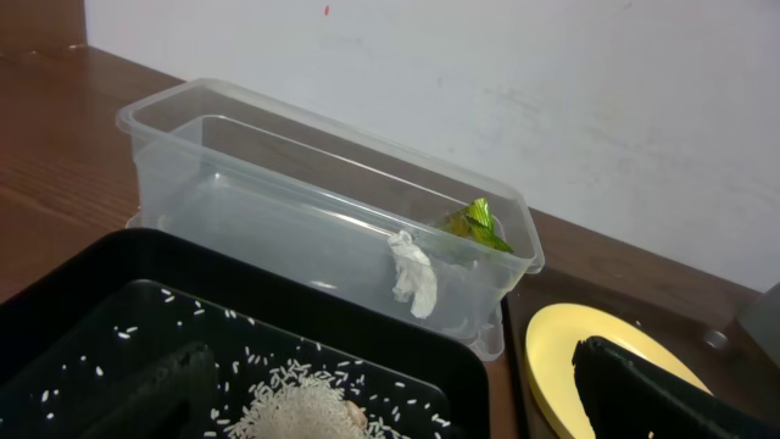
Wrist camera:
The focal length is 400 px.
[request] Determine if the end effector, advanced 90 mm along its pointing direction, would still be short of the white scrap at pixel (416, 282).
[reply] yes
[request] How far do I need to slide sideways to line up with the white scrap at pixel (416, 282) (millimetres)? No need to be exact.
[reply] Maybe 17 mm to the right.
